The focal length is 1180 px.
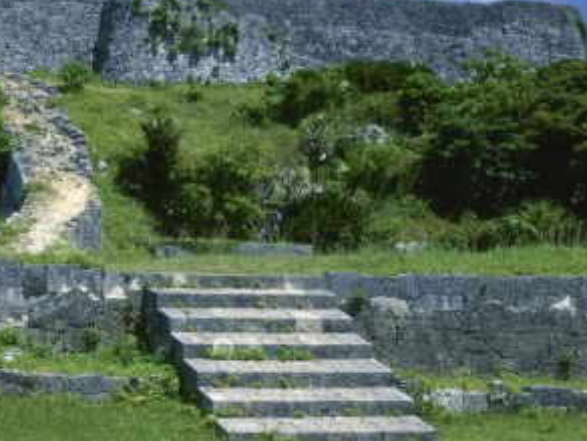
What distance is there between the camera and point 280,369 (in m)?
12.7

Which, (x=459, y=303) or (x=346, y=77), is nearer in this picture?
(x=459, y=303)

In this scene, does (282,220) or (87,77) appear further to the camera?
(87,77)

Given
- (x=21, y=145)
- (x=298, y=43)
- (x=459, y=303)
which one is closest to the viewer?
(x=459, y=303)

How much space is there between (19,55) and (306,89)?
10813mm

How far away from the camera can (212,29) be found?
32.7 meters

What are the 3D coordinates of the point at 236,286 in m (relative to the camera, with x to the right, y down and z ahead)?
(-0.72, 0.82, 14.62)

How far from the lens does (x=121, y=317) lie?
14.3 m

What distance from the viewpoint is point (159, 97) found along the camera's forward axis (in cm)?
2801

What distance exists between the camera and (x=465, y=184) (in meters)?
24.6

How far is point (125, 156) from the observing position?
22471 mm

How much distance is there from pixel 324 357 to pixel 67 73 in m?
16.0

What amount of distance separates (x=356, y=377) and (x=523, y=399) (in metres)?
2.28

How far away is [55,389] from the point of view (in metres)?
12.6

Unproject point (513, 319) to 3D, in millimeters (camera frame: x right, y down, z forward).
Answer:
(2744, 1239, 15225)

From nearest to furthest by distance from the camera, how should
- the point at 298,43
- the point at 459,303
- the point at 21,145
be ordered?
the point at 459,303 < the point at 21,145 < the point at 298,43

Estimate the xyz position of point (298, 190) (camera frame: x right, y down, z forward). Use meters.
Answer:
(0.08, -0.57, 22.24)

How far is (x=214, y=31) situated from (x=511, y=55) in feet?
32.5

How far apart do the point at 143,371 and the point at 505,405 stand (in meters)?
4.22

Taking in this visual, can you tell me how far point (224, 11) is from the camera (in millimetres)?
33212

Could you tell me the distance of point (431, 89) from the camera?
93.9 ft

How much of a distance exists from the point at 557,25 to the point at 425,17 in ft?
15.4

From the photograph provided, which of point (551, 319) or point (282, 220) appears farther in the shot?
point (282, 220)
